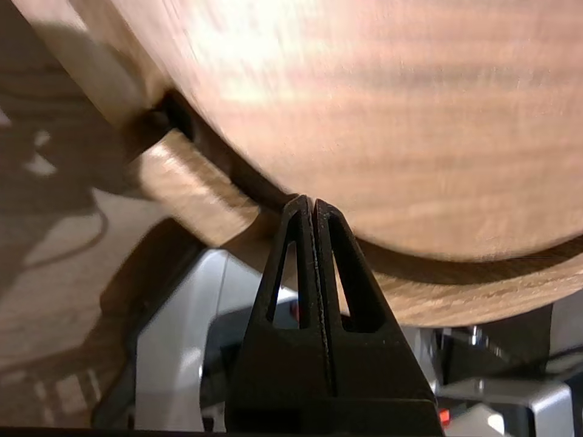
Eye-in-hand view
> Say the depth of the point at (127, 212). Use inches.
About 26.3 in
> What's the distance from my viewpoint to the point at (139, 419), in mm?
About 520 mm
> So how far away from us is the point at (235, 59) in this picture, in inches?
About 4.7 in
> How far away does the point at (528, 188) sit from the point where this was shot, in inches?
About 6.8 in
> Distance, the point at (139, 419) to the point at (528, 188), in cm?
About 54.6 cm
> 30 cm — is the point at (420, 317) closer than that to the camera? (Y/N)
Y
